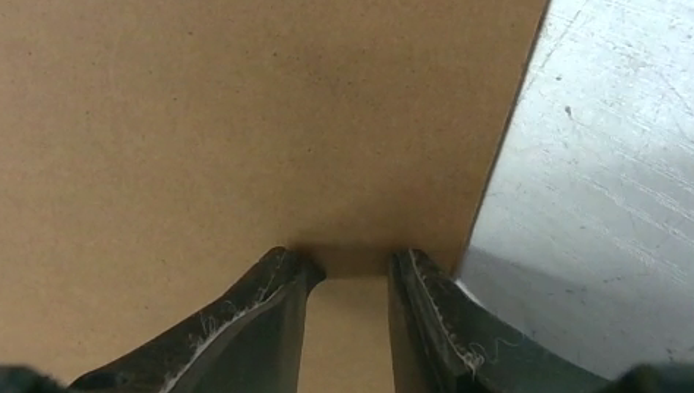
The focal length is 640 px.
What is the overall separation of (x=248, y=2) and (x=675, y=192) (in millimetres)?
85

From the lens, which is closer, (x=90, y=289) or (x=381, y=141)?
(x=381, y=141)

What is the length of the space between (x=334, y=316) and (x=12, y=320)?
0.305 feet

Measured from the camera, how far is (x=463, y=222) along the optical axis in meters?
0.143

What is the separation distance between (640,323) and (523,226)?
2.9 cm

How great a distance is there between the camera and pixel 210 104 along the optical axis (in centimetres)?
13.7

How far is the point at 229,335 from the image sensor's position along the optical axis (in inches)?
3.54

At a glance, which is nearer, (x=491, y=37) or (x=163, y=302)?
(x=491, y=37)

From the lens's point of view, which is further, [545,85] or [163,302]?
[163,302]

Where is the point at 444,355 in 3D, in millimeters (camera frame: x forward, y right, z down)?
(83, 13, 21)

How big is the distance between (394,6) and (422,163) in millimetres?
34

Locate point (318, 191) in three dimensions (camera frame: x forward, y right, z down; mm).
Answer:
(144, -6, -1)

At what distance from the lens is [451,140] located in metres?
0.133

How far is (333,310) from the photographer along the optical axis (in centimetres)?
16.2

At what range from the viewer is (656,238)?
0.355ft

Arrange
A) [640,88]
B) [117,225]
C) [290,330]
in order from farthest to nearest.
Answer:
[117,225] → [290,330] → [640,88]

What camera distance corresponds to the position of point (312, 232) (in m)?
0.150

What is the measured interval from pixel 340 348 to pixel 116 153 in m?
0.075

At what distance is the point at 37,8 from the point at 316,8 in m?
0.059

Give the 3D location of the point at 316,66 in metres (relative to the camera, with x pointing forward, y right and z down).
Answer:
(0.129, -0.006, -0.026)

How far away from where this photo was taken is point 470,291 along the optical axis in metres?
0.148

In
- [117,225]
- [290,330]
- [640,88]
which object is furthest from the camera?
[117,225]

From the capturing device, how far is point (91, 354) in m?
0.183
